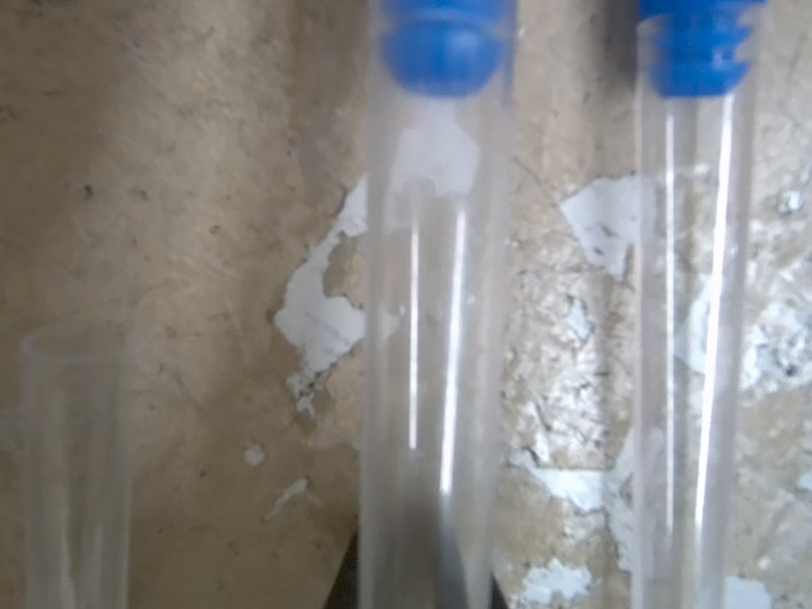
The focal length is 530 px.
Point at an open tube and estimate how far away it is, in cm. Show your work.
Pixel: (74, 516)
Edges: (24, 533), (129, 531)
Apparent size = sqrt((129 - 24)**2 + (533 - 531)**2) = 105 px
Real size ~ 1.9 cm
Distance = focal length * real size / apparent size = 530 * 1.9 / 105 = 9.6 cm
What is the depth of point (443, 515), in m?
0.074
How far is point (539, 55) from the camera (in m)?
0.081
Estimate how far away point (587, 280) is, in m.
0.087
